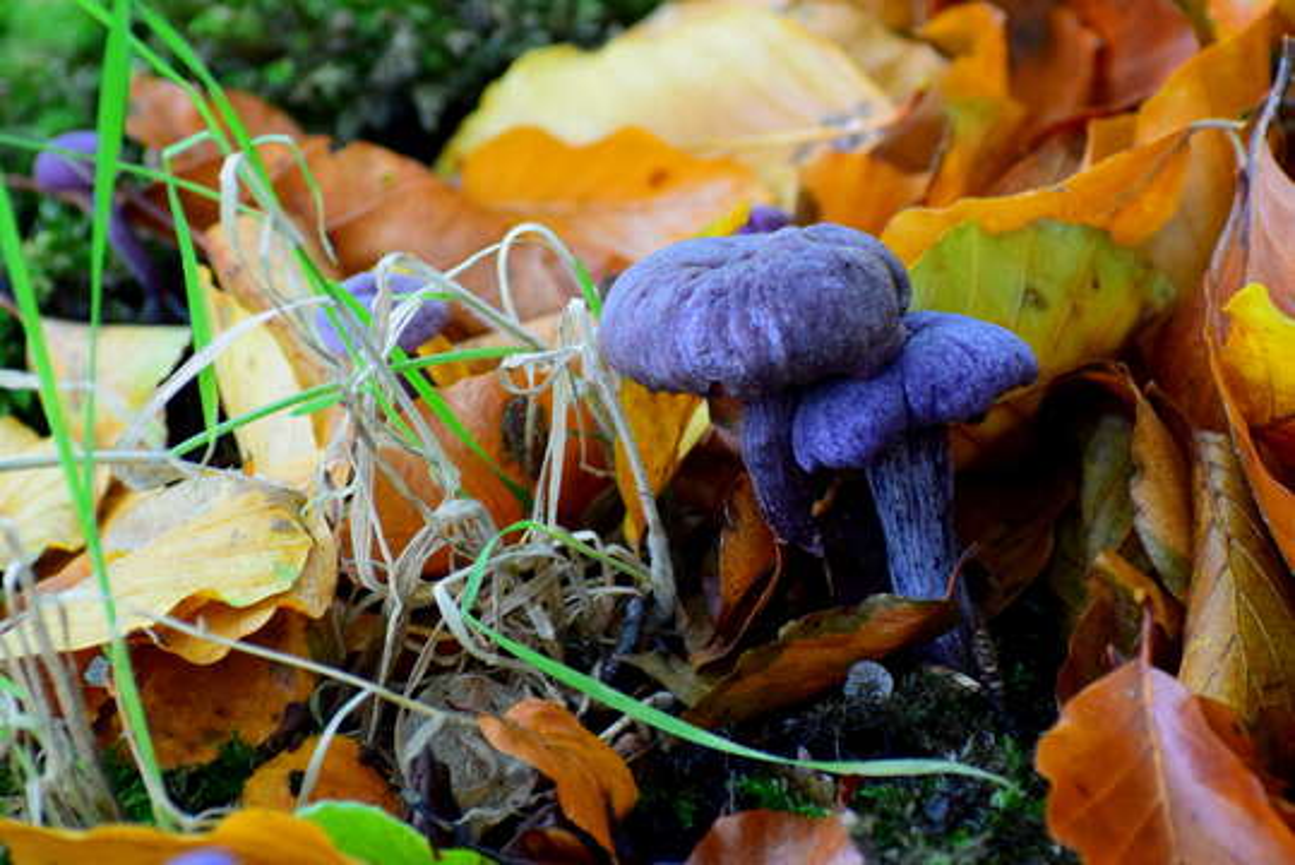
Which one is farther, camera-wise: the dry beech leaf at pixel [606, 191] or the mushroom cap at pixel [755, 311]?
Answer: the dry beech leaf
Could you work out the distance between point [839, 18] and the dry beech leaf at pixel [606, 191]?
Answer: 65 mm
How far does the camera sit from the amethyst deceiver mushroom at pixel [914, 443]?
Answer: 206 mm
Judging by depth only, is point [181, 664] nearer to the viewer than point [839, 18]? Answer yes or no.
Answer: yes
What's the depth of point [798, 500] in this frame?
Answer: 212 mm
Tell me the distance between point [181, 664] and the mushroom cap at pixel [755, 311].
Answer: 75 mm
Estimate how far from the lens point [469, 683] is.
Answer: 213 mm
Point [798, 500] and the amethyst deceiver mushroom at pixel [914, 443]: distance?
Answer: 15 mm
